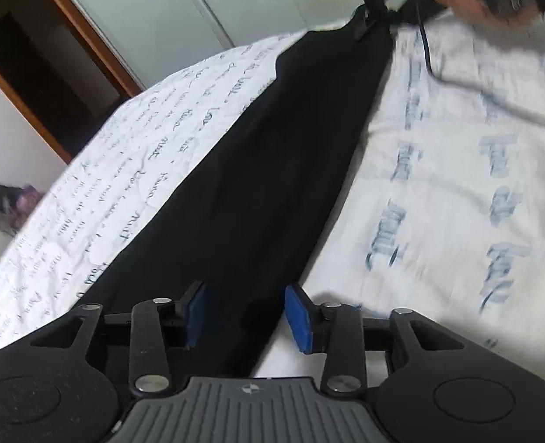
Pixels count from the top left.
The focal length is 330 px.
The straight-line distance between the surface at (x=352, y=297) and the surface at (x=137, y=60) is 58.6 in.
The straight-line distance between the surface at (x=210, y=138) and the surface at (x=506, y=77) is 12.1 in.
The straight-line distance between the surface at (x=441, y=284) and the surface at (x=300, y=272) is 3.1 in.
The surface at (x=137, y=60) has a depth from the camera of 49.6 in.
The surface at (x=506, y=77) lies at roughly 7.4 in from the camera.
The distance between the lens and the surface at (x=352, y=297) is 6.4 in.
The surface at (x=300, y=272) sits 7.3 in from the camera.
